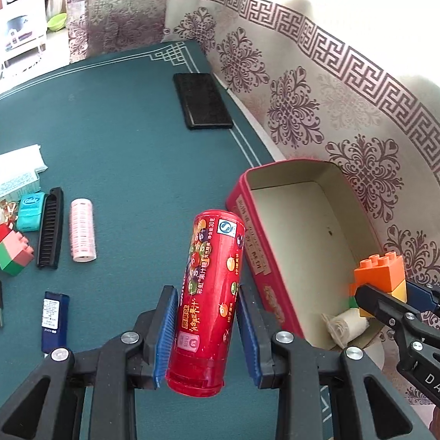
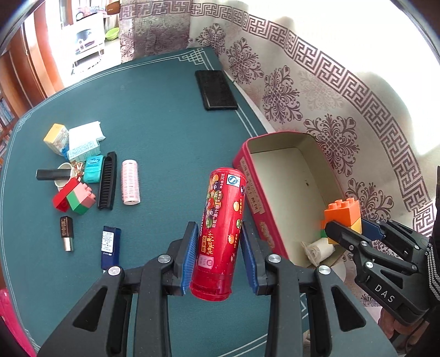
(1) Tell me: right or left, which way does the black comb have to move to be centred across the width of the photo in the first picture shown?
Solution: Right.
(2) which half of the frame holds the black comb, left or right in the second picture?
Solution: Left.
